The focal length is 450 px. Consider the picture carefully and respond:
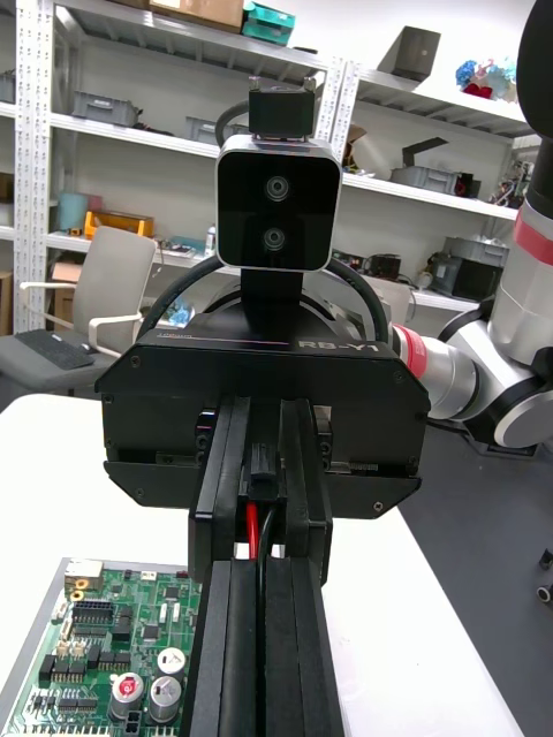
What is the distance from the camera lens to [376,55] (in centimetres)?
250.4

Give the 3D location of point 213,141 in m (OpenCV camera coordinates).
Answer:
(-0.310, -1.189, 2.363)

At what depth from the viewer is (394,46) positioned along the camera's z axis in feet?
7.312

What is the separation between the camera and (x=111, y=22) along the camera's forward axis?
2.228 metres

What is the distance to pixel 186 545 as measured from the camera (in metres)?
0.620

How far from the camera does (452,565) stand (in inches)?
68.77

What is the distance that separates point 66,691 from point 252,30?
262.0cm

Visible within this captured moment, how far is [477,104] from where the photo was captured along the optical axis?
2365 mm

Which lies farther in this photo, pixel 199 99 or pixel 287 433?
pixel 199 99

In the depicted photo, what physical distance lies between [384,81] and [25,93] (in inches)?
69.63

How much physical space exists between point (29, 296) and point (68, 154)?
0.995m

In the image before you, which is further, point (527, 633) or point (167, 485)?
point (527, 633)

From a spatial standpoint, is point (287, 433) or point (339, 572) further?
point (339, 572)

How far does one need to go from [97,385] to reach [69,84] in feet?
9.814

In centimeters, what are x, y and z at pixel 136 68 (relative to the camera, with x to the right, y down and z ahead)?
(-77.2, -169.7, 253.8)

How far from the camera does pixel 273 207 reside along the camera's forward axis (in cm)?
16.6

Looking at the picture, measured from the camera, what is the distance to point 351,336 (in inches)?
7.55

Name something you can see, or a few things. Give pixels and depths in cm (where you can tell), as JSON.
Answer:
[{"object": "small black plug", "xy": [265, 470], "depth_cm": 12.2}, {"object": "red wire", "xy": [252, 531]}]
